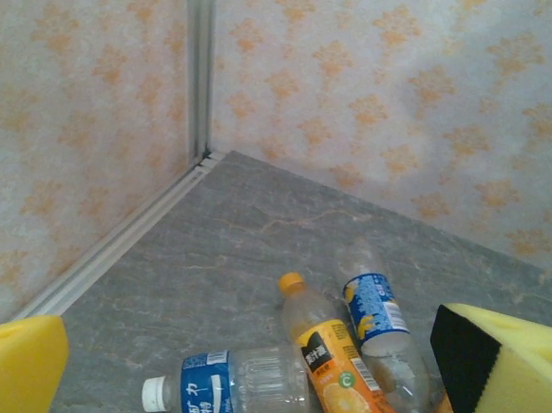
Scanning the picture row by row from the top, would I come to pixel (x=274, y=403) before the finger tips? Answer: No.
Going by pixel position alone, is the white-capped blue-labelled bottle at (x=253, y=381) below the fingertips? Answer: Yes.
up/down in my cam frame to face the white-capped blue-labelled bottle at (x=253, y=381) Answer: Nudge it down.
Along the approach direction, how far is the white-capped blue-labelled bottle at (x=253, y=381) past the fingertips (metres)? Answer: 0.16 metres ahead.
